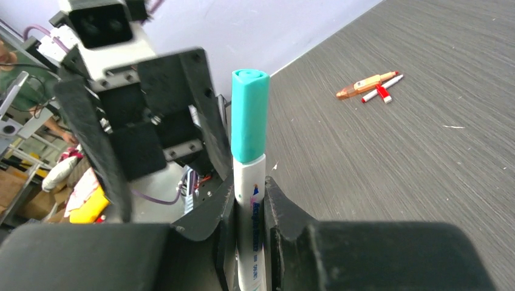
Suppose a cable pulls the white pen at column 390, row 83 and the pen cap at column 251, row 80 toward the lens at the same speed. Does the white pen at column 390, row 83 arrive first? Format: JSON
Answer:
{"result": "no"}
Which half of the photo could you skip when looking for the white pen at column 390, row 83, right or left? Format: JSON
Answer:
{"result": "left"}
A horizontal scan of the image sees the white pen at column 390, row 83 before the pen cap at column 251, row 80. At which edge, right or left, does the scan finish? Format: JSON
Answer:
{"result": "left"}
